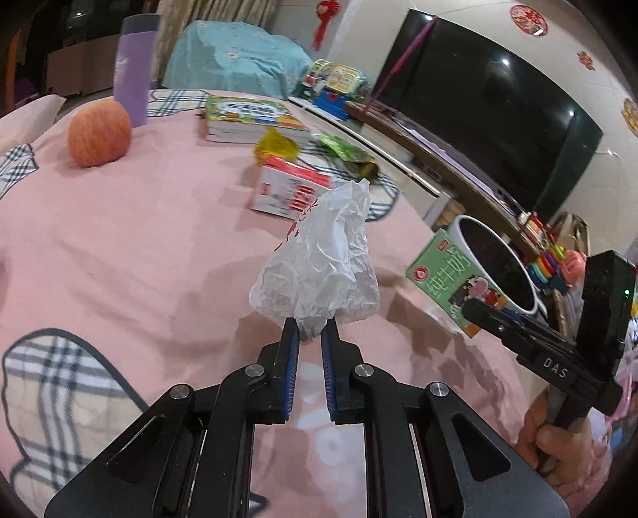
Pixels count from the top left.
Can you tell if the pink blanket seen at x=140, y=239 is more than 3.4 inches away from the camera? Reply YES or NO. Answer: YES
Report the depth value at the green packet seen at x=347, y=152. Give it in inches. Answer: 14.0
Please tell me the depth of the carton seen at x=447, y=279 as seen from the camera. Give it in inches. Answer: 6.9
Could you figure out which of point x=163, y=142 and point x=161, y=331 is farther away? Answer: point x=163, y=142
Compare point x=453, y=449 with the yellow wrapper seen at x=277, y=146: which one is closer to the camera? Answer: point x=453, y=449
In this picture, how far from the camera is point x=174, y=439? Give it in inches. Answer: 1.8
Work out whether point x=491, y=262 or point x=462, y=334 is the more distant one. Answer: point x=491, y=262
